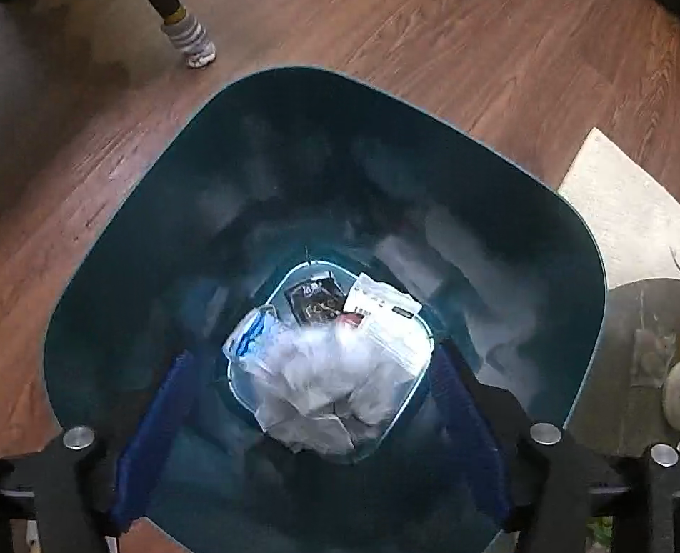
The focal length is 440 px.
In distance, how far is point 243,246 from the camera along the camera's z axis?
0.37 m

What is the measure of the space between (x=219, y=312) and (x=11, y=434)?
35.0cm

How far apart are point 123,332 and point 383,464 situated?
0.920 ft

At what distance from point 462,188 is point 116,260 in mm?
188

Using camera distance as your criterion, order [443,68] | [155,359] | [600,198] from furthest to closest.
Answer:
[443,68]
[600,198]
[155,359]

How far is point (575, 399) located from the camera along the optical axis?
6.54 inches

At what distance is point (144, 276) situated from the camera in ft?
0.77

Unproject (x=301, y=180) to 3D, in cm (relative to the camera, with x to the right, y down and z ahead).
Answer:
(-2.8, -7.0, 31.5)

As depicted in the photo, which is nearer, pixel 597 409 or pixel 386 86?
pixel 597 409

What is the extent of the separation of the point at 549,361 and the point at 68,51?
0.78 meters

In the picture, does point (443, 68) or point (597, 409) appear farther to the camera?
point (443, 68)

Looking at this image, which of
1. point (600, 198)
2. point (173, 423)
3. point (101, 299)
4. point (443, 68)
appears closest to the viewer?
point (173, 423)

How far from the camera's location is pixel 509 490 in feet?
0.22

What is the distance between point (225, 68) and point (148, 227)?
0.42 metres

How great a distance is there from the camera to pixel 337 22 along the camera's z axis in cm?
56.1

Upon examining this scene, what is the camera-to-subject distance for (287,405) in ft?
1.32

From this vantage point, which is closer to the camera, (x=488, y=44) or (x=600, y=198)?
(x=600, y=198)

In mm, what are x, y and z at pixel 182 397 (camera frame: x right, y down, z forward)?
(-39, 31, 103)

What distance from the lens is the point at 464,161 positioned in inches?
8.31

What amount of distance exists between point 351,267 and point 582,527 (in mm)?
409

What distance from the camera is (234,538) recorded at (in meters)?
0.18

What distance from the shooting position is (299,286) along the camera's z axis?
44.3cm

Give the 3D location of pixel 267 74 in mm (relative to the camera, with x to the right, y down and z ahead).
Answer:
(-36, -102, 204)
